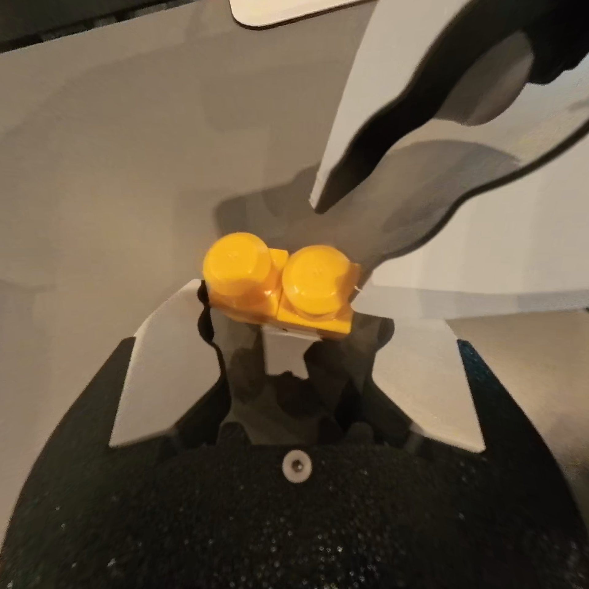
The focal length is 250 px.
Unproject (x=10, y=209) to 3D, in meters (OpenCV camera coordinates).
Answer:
(-0.215, -0.065, 0.187)

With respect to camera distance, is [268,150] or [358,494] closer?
[358,494]

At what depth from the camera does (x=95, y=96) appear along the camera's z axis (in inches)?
8.42

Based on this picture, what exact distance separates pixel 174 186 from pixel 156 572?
7.74 inches

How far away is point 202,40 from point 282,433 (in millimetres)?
323

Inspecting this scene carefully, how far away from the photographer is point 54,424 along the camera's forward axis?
139mm

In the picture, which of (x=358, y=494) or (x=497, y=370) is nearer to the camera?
(x=358, y=494)

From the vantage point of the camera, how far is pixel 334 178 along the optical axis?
7.8 cm

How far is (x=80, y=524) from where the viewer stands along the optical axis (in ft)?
0.147

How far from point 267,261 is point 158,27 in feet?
0.983

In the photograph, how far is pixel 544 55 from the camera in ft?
0.220

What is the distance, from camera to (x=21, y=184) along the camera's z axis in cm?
19.3

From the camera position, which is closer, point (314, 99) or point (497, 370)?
point (497, 370)

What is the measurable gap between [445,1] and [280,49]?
0.223 m

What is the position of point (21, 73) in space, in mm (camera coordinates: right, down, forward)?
(-257, -209, 233)

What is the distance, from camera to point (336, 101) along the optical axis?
0.186 meters

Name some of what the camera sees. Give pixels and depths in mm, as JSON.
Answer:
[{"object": "white rounded board", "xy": [286, 13], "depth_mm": 215}, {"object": "grey table", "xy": [111, 159], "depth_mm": 191}]

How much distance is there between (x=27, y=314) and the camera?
16.0 centimetres
